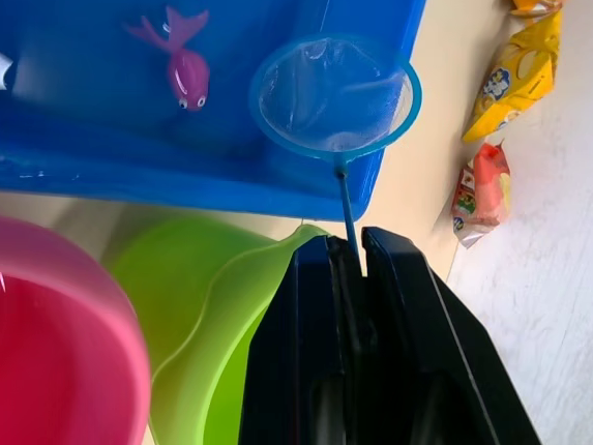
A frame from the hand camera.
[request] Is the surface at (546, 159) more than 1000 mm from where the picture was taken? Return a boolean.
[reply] false
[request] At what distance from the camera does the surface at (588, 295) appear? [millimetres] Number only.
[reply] 535
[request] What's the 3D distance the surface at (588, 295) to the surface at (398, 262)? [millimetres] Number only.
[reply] 610
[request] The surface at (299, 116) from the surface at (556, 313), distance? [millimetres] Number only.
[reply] 559
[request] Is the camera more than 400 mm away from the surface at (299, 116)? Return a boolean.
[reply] false
